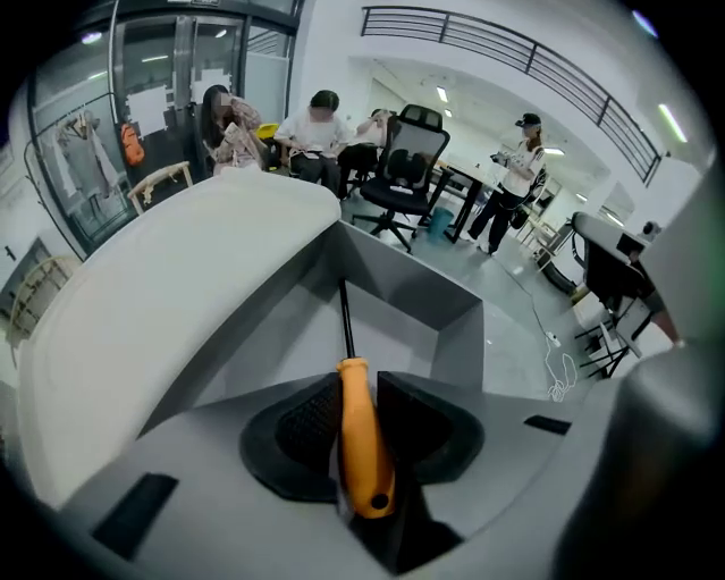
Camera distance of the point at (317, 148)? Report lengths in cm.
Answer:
about 111.6 centimeters
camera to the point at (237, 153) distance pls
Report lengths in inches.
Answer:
about 33.3 inches
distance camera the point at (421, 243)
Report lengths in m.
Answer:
about 1.610 meters
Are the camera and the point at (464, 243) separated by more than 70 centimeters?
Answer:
yep
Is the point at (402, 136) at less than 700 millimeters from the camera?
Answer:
nope
